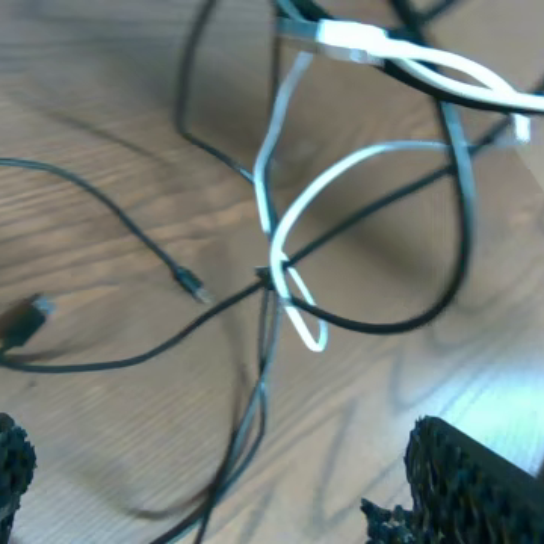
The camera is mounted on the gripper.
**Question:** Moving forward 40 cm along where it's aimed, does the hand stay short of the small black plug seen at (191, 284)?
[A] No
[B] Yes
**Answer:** A

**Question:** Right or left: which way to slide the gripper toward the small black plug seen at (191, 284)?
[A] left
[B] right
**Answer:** A

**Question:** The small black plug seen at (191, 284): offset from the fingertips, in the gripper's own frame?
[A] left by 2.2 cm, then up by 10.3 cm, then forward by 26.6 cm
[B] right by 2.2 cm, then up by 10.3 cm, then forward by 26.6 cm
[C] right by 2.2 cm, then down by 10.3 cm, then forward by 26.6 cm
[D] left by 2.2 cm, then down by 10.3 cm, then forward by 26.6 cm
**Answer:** D

